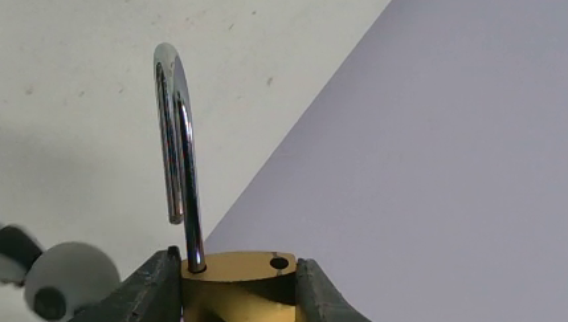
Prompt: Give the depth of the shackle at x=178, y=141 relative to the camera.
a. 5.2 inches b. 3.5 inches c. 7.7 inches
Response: a. 5.2 inches

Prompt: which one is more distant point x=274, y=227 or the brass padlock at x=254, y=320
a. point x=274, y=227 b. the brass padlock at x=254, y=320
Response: a. point x=274, y=227

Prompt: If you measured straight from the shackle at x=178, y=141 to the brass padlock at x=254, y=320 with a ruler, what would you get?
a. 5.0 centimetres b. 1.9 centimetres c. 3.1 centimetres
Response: a. 5.0 centimetres

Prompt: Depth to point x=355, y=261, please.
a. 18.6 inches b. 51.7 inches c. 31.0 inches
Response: c. 31.0 inches

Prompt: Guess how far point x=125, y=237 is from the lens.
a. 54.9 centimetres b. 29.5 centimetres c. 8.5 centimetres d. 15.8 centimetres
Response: a. 54.9 centimetres

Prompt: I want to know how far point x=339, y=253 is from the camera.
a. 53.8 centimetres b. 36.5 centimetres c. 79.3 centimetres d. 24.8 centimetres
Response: c. 79.3 centimetres

